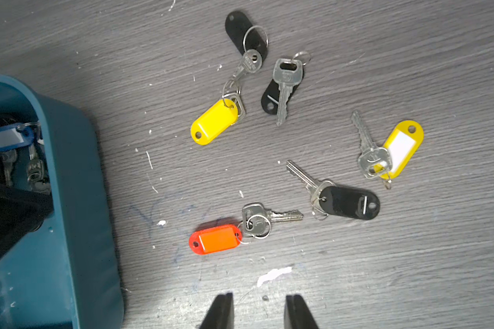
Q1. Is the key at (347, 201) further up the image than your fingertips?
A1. yes

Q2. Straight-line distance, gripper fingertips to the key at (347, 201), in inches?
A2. about 5.7in

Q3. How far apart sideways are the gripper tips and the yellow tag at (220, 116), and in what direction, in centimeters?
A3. 4.3cm to the left

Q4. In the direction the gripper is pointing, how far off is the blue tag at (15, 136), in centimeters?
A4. about 16.4cm

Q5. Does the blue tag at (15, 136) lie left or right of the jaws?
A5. left

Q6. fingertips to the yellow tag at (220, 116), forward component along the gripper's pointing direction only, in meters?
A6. about 0.161m

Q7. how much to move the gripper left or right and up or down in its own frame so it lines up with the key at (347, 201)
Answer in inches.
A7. 2.6in to the right and 1.7in down

